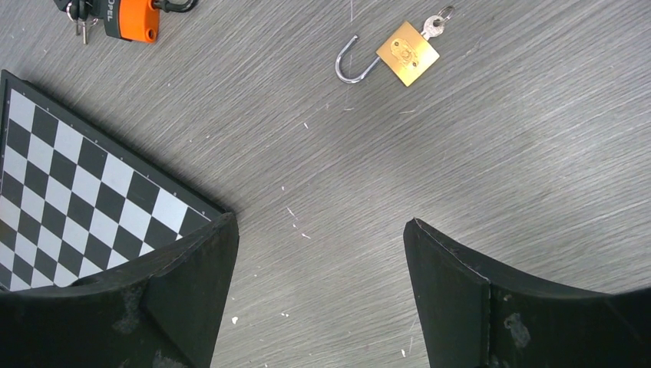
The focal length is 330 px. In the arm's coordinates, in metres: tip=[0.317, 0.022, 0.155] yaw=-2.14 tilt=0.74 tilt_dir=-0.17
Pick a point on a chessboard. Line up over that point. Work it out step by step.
Chessboard: pixel (96, 208)
Spot straight below the gripper: (380, 171)
Error right in the picture: about -0.310 m
Error up in the picture: about -0.056 m
Picture right, in the arm's axes = (cos(yaw), sin(yaw)) = (cos(-2.14), sin(-2.14)) = (-0.539, -0.842)
Picture up, in the arm's axes = (-sin(yaw), cos(yaw)) = (0.842, -0.539)
Move = error right * picture right + error up * picture up = -0.310 * (-0.539, -0.842) + (-0.056) * (0.842, -0.539) = (0.120, 0.291) m
New position = tip + move = (0.317, 0.022) + (0.120, 0.291) = (0.437, 0.313) m
Distance to move = sqrt(0.120^2 + 0.291^2) = 0.315 m
Lined up already (within 0.02 m)? 0.315 >= 0.02, so no
